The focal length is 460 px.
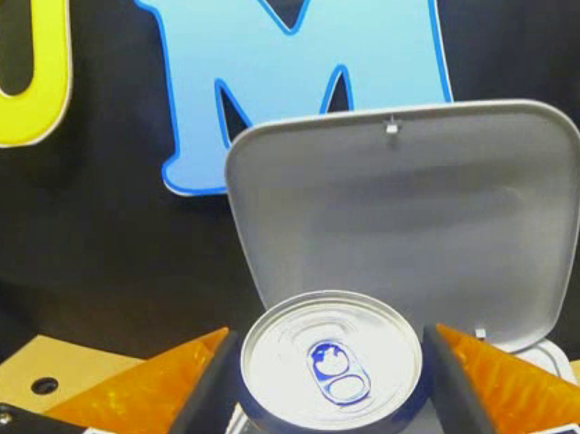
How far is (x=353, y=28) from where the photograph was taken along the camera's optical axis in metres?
0.374

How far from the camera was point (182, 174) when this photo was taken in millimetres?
487

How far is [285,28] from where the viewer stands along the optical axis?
39.0cm

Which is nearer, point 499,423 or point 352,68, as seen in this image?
point 499,423

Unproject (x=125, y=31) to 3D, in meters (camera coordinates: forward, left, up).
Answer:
(0.437, 0.192, 0.229)

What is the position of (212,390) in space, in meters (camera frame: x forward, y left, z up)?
(0.118, 0.023, -0.057)

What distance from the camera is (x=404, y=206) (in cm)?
21.3

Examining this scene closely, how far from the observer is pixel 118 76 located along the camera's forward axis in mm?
461

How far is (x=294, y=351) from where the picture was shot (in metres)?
0.137

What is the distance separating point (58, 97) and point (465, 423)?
1.789ft

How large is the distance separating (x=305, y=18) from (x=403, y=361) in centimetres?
36.5

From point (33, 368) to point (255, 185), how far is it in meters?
0.712

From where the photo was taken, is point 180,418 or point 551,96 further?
point 551,96

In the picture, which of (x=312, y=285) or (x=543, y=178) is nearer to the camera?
(x=543, y=178)

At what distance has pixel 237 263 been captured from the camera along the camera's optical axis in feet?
1.723

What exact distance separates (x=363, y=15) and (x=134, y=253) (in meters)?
0.426

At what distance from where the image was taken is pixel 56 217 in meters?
0.571
